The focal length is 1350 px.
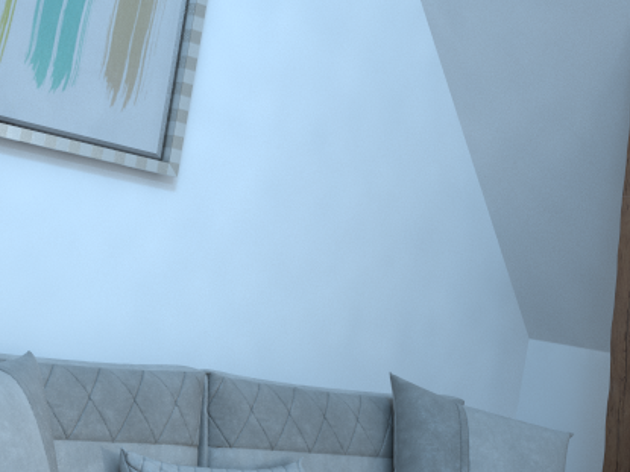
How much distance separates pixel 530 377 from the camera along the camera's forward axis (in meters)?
4.83

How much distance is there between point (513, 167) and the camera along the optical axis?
444 cm

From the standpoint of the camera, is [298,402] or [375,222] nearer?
[298,402]

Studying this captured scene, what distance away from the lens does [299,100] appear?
398 centimetres

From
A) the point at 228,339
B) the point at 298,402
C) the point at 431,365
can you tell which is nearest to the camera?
the point at 298,402

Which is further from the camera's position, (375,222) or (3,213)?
(375,222)

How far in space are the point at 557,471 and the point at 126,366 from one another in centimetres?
117

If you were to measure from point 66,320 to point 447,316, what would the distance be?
152cm

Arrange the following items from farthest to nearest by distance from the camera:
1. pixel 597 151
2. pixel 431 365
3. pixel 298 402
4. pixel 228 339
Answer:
1. pixel 431 365
2. pixel 597 151
3. pixel 228 339
4. pixel 298 402

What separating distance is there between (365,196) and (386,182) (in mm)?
103

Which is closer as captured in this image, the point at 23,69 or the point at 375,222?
the point at 23,69

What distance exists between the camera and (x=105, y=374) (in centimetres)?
282

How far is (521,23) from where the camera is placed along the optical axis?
4.08m

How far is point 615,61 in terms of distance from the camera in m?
3.93

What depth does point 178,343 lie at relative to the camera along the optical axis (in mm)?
3733

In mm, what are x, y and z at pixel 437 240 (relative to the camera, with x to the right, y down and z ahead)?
(403, 16, 4462)

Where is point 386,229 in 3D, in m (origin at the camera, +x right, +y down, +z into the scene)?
(0.22, -0.02, 4.28)

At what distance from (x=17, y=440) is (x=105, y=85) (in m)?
1.35

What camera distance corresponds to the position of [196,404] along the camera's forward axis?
298 centimetres

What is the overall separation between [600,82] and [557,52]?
16cm

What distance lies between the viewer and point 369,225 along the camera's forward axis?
4230mm

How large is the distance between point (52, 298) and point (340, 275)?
105 centimetres

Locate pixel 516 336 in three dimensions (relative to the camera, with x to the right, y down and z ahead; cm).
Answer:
(71, 36, 481)
